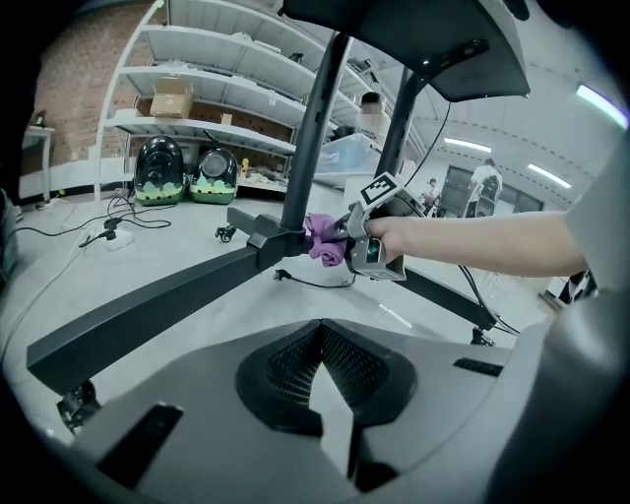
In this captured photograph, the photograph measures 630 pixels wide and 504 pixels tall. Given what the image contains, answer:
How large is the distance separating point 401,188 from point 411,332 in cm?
32.1

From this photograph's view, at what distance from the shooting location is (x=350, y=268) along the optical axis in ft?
0.934

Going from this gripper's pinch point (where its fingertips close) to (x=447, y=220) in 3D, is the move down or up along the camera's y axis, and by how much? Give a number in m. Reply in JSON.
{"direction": "up", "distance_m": 0.090}

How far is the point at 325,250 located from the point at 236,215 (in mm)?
328

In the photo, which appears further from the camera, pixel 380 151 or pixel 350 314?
pixel 380 151

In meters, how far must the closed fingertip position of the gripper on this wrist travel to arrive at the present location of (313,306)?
0.214

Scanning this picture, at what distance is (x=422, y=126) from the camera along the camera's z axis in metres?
2.740

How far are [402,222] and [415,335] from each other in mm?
280

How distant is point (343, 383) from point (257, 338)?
0.065 meters

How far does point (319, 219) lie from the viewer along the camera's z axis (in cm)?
33.4

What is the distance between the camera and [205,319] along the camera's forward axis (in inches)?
8.05

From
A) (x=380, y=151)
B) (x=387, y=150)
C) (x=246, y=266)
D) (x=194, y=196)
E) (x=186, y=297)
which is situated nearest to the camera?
(x=186, y=297)

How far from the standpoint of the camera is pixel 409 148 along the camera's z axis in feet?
11.912

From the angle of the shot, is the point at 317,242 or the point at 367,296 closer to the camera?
the point at 317,242

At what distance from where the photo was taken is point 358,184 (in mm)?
810

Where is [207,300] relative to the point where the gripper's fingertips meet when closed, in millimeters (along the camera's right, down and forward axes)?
(-148, 15, 50)

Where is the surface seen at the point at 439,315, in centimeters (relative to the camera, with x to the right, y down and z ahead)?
(38.1, 21.0, 36.0)

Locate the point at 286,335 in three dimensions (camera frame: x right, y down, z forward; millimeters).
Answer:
(-18, 55, 84)

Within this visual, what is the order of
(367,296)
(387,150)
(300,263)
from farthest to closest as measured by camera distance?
(300,263) → (367,296) → (387,150)

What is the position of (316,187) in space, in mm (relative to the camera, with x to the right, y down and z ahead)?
(0, -471, 1105)

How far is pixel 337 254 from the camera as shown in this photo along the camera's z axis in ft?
0.932

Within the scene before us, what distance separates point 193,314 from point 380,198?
14.16 inches

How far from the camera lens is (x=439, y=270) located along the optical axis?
80.9 centimetres

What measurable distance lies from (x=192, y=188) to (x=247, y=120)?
1.284 meters

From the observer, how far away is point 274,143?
3.894 ft

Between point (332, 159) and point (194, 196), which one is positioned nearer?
point (194, 196)

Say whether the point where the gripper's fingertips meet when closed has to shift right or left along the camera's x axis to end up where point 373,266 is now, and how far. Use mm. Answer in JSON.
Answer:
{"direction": "right", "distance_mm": 67}
